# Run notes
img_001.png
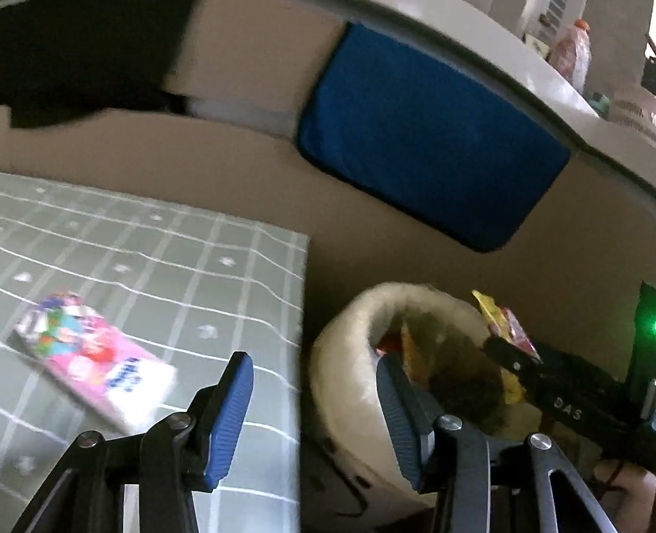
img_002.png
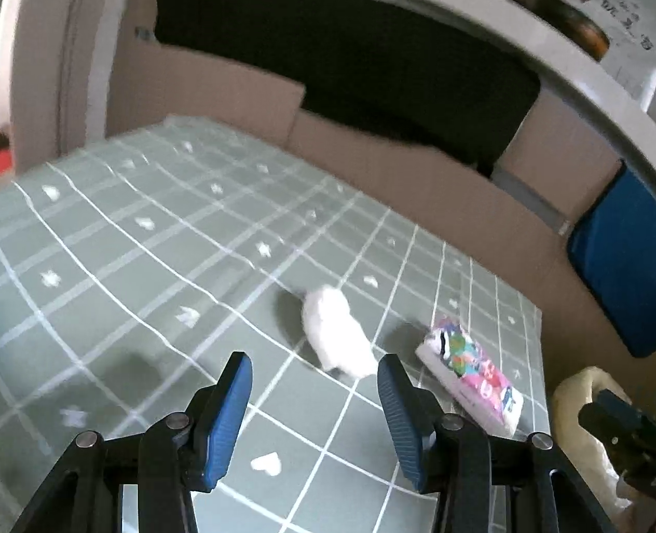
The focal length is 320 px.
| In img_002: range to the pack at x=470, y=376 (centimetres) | 21 |
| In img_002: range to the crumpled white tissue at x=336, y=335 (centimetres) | 20 |
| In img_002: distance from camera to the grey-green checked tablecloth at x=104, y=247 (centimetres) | 20 |
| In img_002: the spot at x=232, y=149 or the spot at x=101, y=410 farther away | spot at x=232, y=149 |
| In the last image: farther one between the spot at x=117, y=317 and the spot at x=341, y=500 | spot at x=117, y=317 |
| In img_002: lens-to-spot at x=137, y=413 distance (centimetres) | 13 |
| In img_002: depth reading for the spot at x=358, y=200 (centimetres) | 42 |
